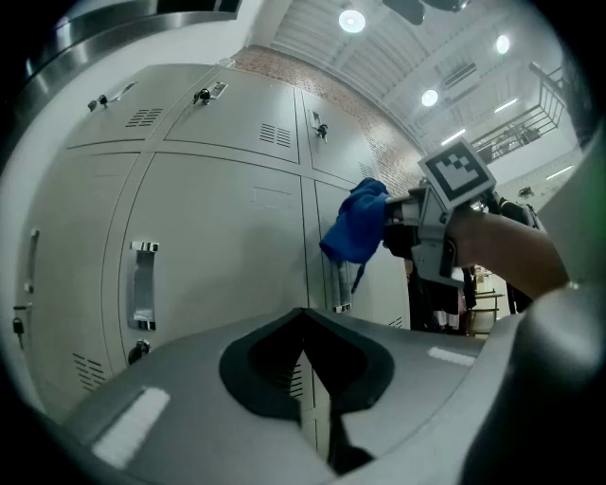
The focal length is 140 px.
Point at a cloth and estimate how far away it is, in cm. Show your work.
Position in the image: (354, 238)
Opposite edges: (336, 221), (378, 243)
Span in pixels = √((378 − 336)² + (243 − 221)²) = 47 px
True span ≈ 6.2 cm
Distance from the camera = focal length × true span / span in pixels = 140 × 6.2 / 47 = 18.5 cm
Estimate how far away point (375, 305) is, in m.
0.267
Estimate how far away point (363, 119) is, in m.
2.276
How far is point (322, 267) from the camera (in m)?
0.232
